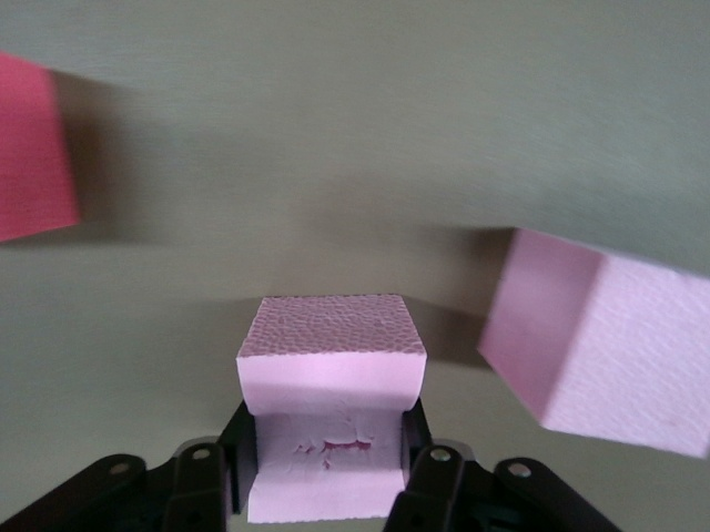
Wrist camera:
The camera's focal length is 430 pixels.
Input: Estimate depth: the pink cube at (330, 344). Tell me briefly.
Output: About 142 mm from the camera.
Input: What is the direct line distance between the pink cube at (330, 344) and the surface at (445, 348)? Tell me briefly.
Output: roughly 76 mm
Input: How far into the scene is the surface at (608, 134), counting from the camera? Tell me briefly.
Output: Estimated at 177 mm.
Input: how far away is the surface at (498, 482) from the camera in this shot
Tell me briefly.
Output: About 106 mm from the camera.
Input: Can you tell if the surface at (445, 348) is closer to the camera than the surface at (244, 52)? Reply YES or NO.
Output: NO.
